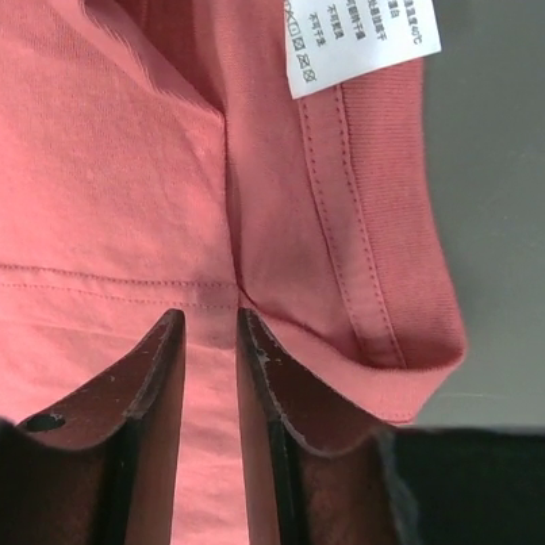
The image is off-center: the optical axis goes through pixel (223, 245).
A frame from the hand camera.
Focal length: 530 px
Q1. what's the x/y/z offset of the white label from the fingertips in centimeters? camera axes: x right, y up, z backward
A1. (3.4, 7.3, 3.4)

